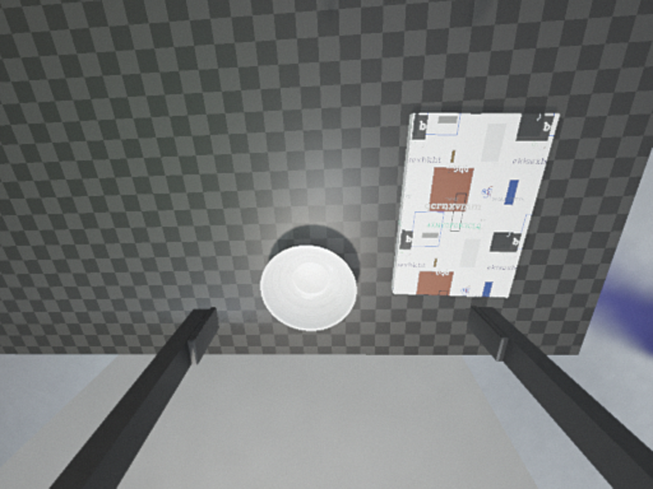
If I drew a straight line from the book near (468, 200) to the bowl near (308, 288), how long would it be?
Approximately 26.3 centimetres.
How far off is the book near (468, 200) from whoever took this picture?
Approximately 35.5 centimetres.
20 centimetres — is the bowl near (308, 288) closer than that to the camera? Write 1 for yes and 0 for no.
0
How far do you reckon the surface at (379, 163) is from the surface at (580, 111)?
Approximately 24.8 centimetres.
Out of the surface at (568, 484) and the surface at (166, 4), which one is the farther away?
The surface at (568, 484).
